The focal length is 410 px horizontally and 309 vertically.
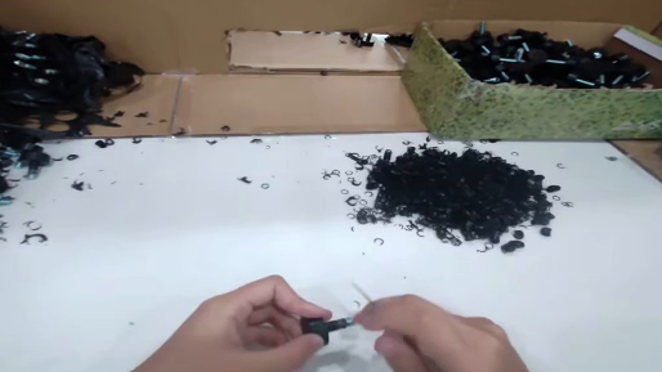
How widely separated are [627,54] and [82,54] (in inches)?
27.75

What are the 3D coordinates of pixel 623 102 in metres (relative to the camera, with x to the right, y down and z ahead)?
(0.310, -0.120, 0.442)

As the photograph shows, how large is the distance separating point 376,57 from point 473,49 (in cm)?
18.4

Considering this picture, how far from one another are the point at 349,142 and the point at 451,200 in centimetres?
14.9

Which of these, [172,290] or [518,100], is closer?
[172,290]

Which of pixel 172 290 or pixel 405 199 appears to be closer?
pixel 172 290

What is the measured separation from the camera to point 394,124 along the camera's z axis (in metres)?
0.508

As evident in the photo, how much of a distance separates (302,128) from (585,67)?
14.03 inches

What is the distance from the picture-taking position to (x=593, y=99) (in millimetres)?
430

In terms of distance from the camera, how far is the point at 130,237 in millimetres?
347

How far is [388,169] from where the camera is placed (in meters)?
0.424

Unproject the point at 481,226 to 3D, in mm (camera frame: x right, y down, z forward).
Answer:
(136, 47, 384)

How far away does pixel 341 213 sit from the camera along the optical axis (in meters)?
0.388

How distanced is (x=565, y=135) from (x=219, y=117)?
0.419 meters

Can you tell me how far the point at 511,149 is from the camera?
1.633 ft

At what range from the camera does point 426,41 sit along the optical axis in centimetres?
49.7

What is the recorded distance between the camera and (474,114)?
448 mm

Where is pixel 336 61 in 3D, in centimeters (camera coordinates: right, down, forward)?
(0.9, -26.3, 62.6)

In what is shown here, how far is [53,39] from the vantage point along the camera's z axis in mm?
449

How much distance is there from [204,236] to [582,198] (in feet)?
1.253
